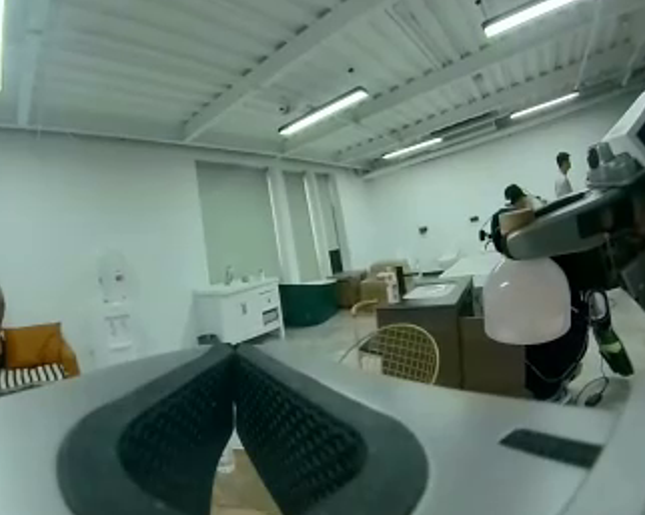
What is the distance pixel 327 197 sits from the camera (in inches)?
237.02

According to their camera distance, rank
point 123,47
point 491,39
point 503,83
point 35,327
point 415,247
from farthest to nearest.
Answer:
point 415,247 > point 503,83 > point 491,39 > point 35,327 > point 123,47

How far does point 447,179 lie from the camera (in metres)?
6.043

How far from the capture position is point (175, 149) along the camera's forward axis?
11.384ft

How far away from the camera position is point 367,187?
6705 millimetres

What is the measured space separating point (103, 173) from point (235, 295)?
2.100 m

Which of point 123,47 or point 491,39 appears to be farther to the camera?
point 491,39

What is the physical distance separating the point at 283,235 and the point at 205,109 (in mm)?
2501

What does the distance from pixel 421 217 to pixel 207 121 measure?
4.770 meters

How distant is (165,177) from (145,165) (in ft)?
0.994

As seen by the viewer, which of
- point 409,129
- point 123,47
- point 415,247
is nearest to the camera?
point 123,47

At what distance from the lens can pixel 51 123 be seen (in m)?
2.044

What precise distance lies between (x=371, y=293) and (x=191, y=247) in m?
2.854

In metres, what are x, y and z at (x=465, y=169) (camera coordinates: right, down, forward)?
(2.875, -1.616, 5.881)

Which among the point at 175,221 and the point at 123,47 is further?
the point at 175,221

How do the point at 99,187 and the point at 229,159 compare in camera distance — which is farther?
the point at 229,159

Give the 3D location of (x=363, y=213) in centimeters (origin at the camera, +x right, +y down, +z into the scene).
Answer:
(87.8, -91.1, 654.9)

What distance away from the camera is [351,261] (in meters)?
6.067

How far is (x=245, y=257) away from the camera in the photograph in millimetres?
4367

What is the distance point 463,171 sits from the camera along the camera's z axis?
590.9 centimetres

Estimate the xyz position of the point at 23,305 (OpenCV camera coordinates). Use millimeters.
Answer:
(-2689, 610, 1997)

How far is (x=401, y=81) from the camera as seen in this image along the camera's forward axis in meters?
3.538

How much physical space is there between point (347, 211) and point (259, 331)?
3.224m
